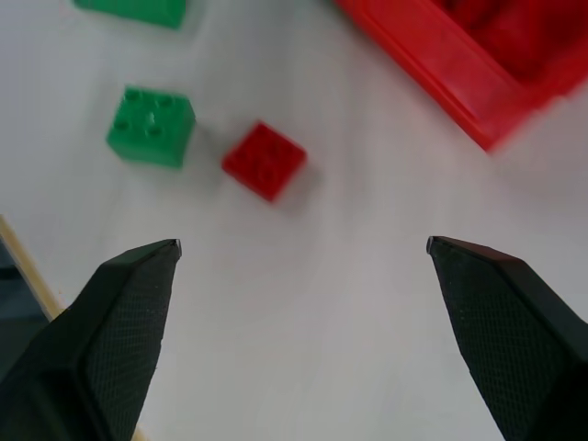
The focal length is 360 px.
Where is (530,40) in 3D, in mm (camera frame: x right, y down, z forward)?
(109, -81, 163)

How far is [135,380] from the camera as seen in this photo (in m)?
0.072

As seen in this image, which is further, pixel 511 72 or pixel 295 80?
pixel 295 80

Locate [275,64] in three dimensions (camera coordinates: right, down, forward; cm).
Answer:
(-0.9, -8.9, 20.7)

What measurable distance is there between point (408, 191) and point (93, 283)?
0.155 metres

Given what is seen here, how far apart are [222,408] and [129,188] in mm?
114

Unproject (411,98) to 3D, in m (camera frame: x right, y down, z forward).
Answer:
(0.068, -0.068, 0.203)

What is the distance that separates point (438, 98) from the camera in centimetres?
18.0

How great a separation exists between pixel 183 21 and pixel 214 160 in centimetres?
9.4

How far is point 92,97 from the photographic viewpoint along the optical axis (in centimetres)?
19.8

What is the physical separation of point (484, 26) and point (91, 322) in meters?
0.204

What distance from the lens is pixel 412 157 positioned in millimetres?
192

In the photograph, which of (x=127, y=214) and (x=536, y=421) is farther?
(x=127, y=214)

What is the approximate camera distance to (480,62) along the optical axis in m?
0.164

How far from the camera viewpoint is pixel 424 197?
0.610ft

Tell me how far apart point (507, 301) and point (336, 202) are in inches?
4.67

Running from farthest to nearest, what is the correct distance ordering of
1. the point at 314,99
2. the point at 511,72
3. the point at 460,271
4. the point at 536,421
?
the point at 314,99 > the point at 511,72 > the point at 460,271 > the point at 536,421

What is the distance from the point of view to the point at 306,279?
17.2 centimetres

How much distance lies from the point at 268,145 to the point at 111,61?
10.7cm

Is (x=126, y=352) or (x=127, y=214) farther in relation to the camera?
(x=127, y=214)

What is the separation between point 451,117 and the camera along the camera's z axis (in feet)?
0.597

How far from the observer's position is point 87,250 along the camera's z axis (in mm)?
175

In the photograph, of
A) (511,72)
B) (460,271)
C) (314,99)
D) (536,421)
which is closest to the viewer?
(536,421)
